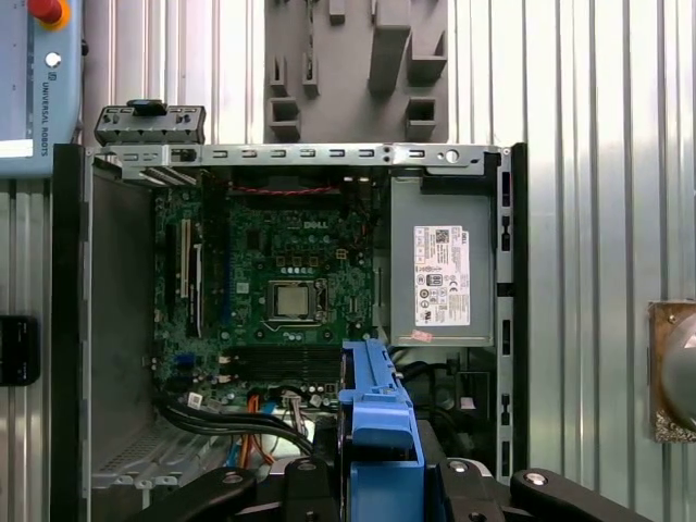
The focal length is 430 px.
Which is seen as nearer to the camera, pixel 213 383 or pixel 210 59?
pixel 213 383

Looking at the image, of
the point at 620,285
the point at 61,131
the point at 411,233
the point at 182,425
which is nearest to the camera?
the point at 411,233

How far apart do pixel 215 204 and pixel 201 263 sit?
0.223 feet

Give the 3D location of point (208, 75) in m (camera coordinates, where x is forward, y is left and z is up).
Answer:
(0.496, 0.163, 0.222)

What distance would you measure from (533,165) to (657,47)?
0.202m

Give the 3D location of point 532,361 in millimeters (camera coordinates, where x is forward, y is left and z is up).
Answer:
(490, -211, -109)

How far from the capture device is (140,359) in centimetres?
45.2

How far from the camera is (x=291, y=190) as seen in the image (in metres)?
0.334

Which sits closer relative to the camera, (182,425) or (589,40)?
(182,425)

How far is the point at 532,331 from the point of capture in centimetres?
49.0

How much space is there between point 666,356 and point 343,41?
50.6cm

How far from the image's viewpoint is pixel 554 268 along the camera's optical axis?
491mm

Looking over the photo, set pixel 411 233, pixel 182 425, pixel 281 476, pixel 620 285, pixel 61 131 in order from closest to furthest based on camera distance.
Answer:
pixel 281 476
pixel 411 233
pixel 182 425
pixel 61 131
pixel 620 285

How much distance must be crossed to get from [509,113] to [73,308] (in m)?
0.478

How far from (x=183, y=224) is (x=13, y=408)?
0.301m

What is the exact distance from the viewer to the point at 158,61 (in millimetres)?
497

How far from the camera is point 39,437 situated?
49.5 centimetres

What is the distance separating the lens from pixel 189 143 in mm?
366

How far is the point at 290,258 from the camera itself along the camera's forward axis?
0.474m

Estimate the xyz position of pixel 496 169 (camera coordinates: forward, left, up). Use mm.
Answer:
(324, -112, 74)

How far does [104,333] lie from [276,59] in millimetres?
333

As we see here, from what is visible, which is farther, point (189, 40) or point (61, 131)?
point (189, 40)

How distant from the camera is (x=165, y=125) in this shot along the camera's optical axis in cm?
36.1
